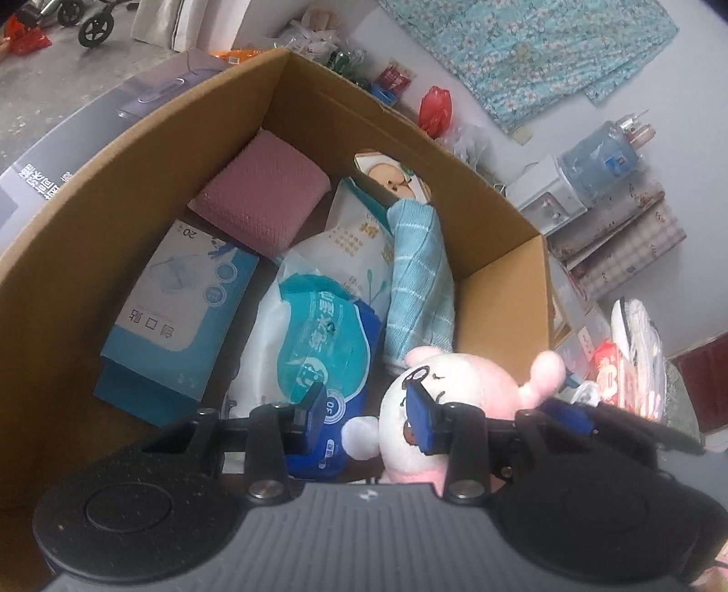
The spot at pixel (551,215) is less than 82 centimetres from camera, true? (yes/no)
No.
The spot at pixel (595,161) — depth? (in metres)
1.210 metres.
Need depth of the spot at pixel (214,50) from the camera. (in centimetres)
97.8 centimetres.
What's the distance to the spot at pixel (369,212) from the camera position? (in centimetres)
30.4 centimetres.
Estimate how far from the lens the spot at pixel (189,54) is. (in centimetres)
37.8 centimetres.
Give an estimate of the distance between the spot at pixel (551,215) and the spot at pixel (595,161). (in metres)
0.383 metres.
